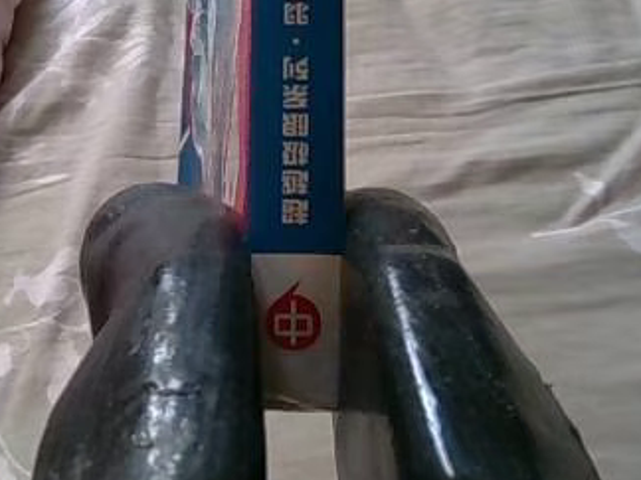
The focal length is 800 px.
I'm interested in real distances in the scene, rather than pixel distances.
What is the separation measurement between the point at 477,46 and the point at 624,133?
10.3cm

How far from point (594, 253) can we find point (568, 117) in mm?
94

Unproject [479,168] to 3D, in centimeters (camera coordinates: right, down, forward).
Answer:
(8.5, -3.9, 43.7)

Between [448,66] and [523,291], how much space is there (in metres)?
0.162

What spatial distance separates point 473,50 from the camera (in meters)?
0.492

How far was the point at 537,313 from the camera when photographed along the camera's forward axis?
38.3 cm

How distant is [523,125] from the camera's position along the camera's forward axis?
455mm

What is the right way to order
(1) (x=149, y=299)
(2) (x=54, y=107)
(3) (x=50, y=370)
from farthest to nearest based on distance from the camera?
(2) (x=54, y=107), (3) (x=50, y=370), (1) (x=149, y=299)

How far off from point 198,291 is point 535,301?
0.337 metres

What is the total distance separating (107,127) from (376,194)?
38.2 cm

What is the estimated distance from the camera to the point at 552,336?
37.6 cm

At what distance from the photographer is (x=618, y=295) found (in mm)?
388

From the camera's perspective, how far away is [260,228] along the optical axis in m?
0.085

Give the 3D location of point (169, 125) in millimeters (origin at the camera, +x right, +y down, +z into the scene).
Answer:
(-89, -67, 453)

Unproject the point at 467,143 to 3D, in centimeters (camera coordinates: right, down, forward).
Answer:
(8.0, -5.4, 44.8)

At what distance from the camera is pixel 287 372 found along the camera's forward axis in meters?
0.086

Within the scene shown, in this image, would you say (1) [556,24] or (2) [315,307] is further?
(1) [556,24]

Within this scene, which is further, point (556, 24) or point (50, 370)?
point (556, 24)

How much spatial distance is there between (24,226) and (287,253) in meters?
0.356

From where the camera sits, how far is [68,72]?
1.536ft

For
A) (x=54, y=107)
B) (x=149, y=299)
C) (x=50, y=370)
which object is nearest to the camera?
(x=149, y=299)

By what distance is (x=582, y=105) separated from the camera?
464 mm

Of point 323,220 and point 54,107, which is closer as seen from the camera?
point 323,220
